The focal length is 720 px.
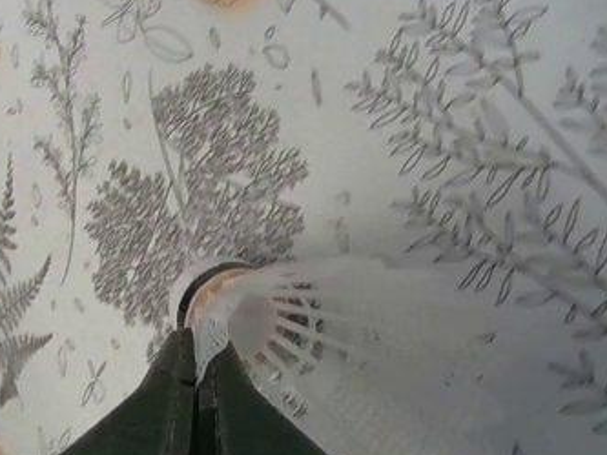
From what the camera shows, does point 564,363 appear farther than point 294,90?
No

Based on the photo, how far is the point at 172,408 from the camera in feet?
0.319

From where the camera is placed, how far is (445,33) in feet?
0.525

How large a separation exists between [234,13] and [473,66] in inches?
2.69

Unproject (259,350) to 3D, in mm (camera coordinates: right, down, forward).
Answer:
(-11, 30, 174)

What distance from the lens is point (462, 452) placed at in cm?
16.1

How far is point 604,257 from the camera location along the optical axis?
14.4 cm

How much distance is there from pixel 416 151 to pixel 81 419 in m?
0.150

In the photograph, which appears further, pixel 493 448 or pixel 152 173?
pixel 152 173

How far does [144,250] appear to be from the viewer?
216 mm

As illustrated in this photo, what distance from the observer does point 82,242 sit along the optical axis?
23.3cm

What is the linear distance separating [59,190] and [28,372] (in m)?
0.072

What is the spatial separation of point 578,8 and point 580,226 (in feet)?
0.136

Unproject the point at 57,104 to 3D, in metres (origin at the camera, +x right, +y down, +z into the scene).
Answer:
(-0.084, -0.042, 0.237)

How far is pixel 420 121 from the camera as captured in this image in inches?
6.45

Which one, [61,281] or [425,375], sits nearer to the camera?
[425,375]

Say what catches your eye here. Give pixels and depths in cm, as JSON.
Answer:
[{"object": "small shuttlecock", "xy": [307, 337], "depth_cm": 18.2}]

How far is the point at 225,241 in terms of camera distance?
198mm
